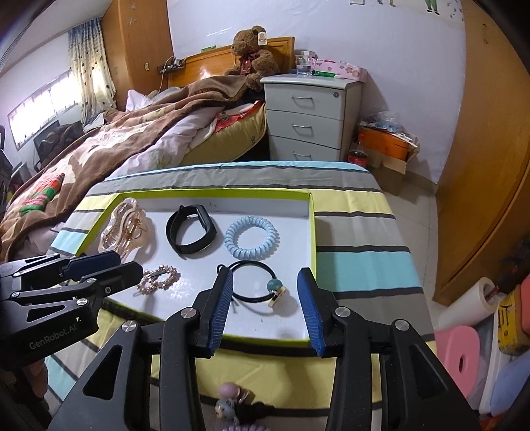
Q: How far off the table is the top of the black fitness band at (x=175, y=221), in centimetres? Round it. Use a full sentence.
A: Measured up from the table, the highest point of the black fitness band at (x=175, y=221) is at 2 centimetres.
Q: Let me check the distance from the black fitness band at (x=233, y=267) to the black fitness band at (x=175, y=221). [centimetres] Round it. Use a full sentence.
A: The vector from the black fitness band at (x=233, y=267) to the black fitness band at (x=175, y=221) has a length of 9 centimetres.
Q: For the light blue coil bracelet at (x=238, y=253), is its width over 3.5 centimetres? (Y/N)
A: Y.
